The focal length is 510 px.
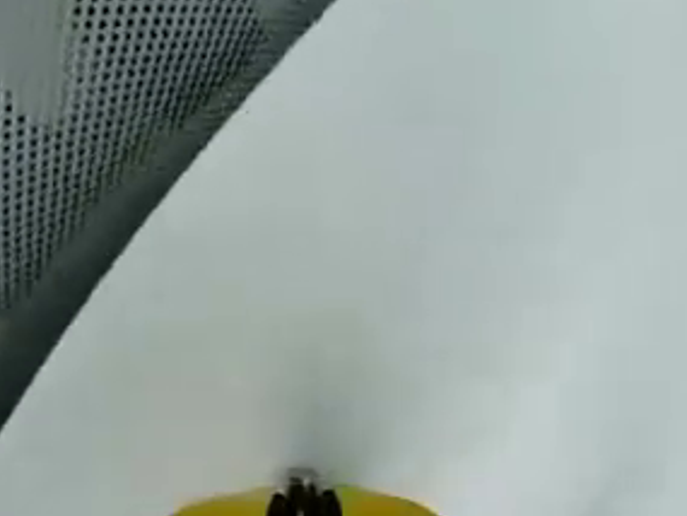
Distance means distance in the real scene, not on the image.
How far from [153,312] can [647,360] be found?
6.05 inches

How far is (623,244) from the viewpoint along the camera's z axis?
0.487ft

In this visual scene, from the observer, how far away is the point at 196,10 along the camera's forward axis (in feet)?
0.46

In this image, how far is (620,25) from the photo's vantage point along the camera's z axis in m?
0.16

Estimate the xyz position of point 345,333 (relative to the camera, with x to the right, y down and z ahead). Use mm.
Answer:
(1, 20, 133)

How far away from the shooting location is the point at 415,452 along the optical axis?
5.20 inches

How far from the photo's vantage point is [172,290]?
0.13m

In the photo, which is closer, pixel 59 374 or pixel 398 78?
pixel 59 374

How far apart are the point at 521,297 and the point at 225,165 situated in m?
0.09

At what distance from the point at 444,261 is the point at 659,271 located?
0.265ft

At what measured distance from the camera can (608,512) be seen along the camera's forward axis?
13.9 cm

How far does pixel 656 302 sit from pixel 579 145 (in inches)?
2.28

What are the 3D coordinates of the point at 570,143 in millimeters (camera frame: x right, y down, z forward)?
(73, -36, 149)

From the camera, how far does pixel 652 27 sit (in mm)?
163

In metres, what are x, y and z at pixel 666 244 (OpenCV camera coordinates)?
(0.112, -0.005, 0.152)

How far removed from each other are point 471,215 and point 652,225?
0.07 metres

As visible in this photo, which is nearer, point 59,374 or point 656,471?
point 59,374

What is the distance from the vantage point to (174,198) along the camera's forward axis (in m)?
0.13

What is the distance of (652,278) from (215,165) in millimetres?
142

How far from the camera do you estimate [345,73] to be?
14.1 centimetres
